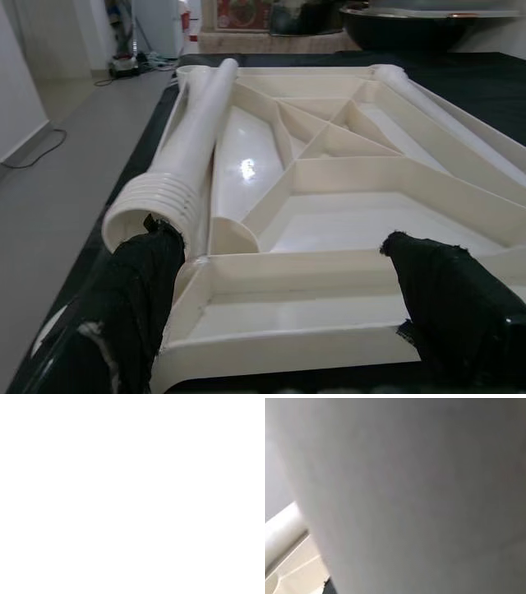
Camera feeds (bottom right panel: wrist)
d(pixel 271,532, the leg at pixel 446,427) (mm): 353
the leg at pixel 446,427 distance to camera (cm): 4.6
